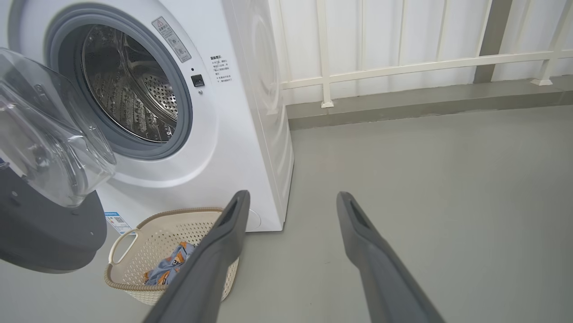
Checking: how far is the white railing seen at 403,67 from my camera right now?
A: 24 inches
B: 72 inches
C: 42 inches
C
how far away is the surface at 463,191 from the white railing seen at 403,67
A: 27 inches
B: 48 inches
A
Say the depth of the surface at 88,82.
A: 20 inches
B: 13 inches
A
The surface at 380,38 or the surface at 297,227, farther from camera?
A: the surface at 297,227
B: the surface at 380,38
B
The surface at 129,282 is how far from the surface at 380,38?
A: 220 inches
B: 107 inches
C: 52 inches
D: 453 inches
C
What's the depth of the surface at 463,191 in this frame?
A: 25 inches
B: 12 inches
A
camera to the surface at 129,282 distance pls
A: 20 inches
B: 33 inches
A
